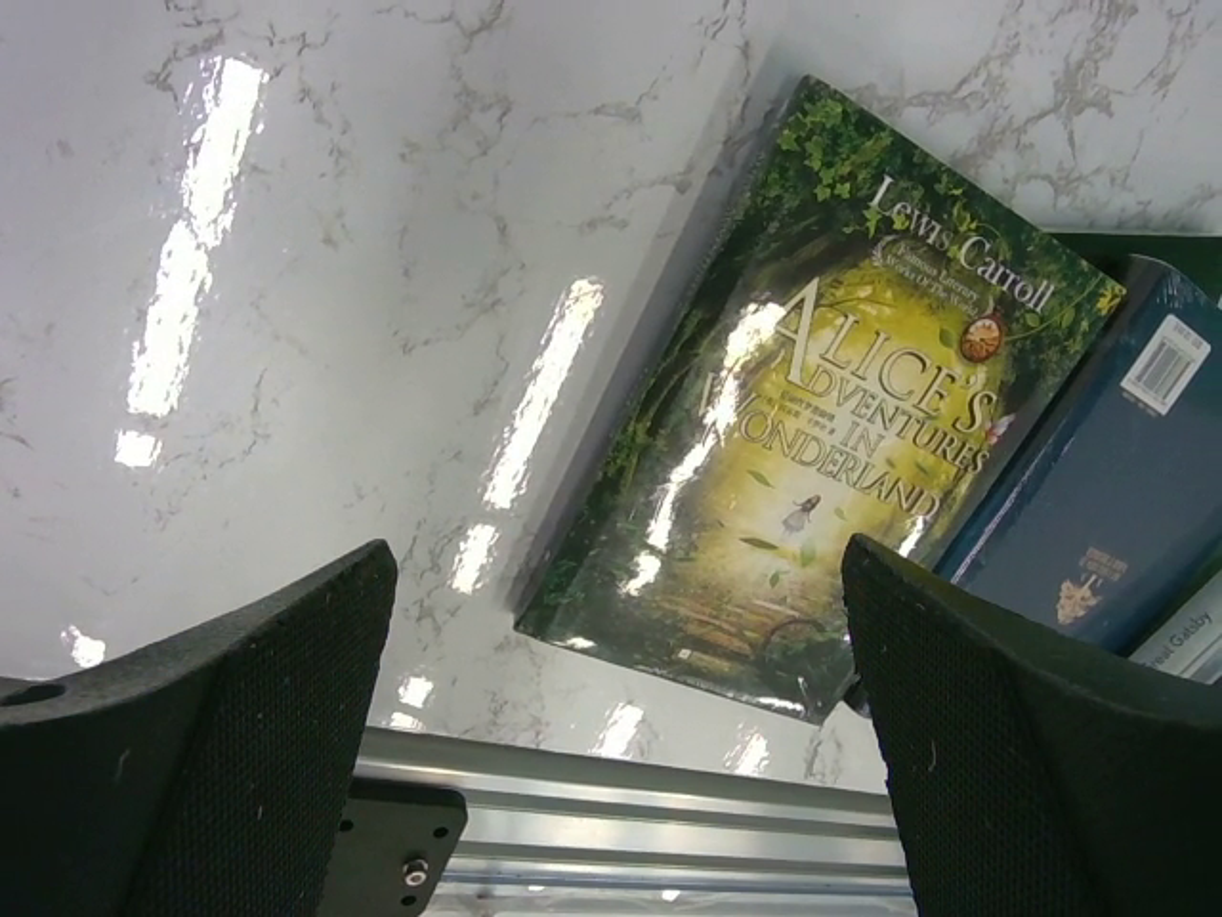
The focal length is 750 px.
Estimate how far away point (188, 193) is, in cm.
20.5
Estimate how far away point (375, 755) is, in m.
0.299
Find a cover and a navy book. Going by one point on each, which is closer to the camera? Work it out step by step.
Cover: pixel (881, 329), depth ~ 26.1 cm
Navy book: pixel (1100, 520), depth ~ 32.1 cm
Depths: 26.1 < 32.1
Answer: cover
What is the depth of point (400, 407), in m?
0.248
